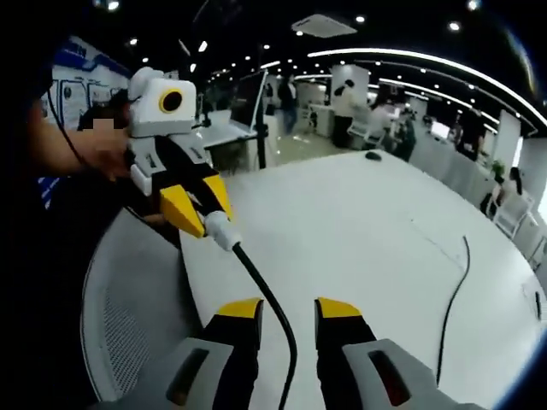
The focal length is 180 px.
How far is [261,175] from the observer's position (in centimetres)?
65.7

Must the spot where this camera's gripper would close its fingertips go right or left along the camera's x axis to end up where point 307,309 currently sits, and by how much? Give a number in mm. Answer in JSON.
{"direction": "right", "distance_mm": 40}

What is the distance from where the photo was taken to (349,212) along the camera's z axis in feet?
1.60

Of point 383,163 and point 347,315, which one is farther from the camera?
point 383,163

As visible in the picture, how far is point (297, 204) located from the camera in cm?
51.1

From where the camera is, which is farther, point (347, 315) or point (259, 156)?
point (259, 156)

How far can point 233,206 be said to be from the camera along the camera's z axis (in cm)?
50.0

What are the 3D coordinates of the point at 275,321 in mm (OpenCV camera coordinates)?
(-9, 176, 253)

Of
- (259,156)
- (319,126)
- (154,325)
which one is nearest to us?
(154,325)

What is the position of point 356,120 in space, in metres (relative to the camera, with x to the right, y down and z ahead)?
(1.286, -1.555, 2.603)

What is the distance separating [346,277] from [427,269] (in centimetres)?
22.7

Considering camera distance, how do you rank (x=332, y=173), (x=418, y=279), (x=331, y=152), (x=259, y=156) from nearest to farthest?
(x=418, y=279), (x=332, y=173), (x=259, y=156), (x=331, y=152)

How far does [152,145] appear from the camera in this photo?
0.15m

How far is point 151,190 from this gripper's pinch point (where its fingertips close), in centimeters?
14.6

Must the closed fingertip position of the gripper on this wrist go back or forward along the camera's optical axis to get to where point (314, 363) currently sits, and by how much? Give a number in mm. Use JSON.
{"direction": "forward", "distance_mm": 69}

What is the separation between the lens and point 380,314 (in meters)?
0.25

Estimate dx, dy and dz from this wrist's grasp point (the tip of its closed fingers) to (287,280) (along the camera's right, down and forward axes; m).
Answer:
(0.008, 0.065, 0.193)

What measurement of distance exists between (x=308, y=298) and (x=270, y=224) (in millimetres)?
210

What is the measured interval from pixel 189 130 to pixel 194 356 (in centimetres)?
22.5

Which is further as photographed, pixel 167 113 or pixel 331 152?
pixel 331 152

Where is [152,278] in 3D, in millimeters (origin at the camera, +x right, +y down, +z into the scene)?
(-226, 116, 244)

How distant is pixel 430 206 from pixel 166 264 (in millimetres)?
854

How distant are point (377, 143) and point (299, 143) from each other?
1583 mm

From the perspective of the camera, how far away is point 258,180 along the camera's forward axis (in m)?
0.62

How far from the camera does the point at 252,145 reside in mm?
2050

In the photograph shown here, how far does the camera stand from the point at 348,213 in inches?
18.96

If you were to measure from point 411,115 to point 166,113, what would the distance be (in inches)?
161.71
